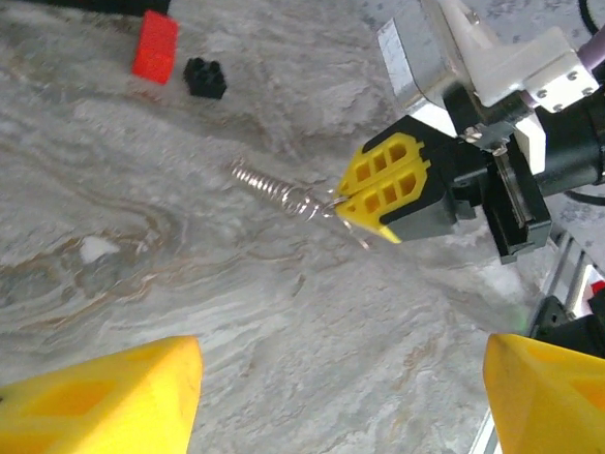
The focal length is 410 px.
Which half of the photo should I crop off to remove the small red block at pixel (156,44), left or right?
Left
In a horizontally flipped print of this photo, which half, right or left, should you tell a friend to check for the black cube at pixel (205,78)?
Right
